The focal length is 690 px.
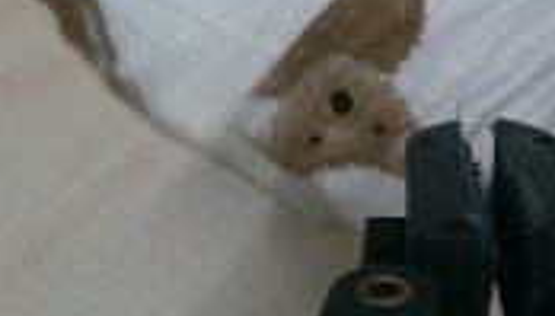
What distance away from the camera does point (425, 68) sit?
7.16 inches

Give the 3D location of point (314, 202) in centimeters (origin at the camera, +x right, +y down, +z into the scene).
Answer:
(1.0, 1.1, 17.1)

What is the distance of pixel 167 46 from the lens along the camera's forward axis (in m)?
0.201

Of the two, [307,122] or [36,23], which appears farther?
[36,23]

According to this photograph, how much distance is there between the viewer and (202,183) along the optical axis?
182 mm

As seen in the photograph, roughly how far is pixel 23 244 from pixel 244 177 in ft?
0.175

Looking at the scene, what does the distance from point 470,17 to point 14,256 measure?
130 millimetres

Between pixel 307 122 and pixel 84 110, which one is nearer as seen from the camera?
pixel 307 122

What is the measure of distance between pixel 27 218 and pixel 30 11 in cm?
6.4

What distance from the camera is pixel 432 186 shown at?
89 mm

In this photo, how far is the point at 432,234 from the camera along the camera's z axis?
0.078m

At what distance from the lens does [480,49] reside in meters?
0.181

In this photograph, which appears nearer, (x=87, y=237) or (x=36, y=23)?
(x=87, y=237)

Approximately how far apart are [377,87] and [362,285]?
4.08 inches

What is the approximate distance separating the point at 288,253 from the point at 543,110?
7.3cm

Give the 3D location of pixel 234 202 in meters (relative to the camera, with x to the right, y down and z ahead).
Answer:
(-0.010, 0.011, 0.179)

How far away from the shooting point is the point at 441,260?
3.06 inches

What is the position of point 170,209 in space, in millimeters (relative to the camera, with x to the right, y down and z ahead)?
(-25, 12, 180)

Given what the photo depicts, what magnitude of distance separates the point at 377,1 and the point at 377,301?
0.135 metres

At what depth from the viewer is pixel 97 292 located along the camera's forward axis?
17.3 centimetres

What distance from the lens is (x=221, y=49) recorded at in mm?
199
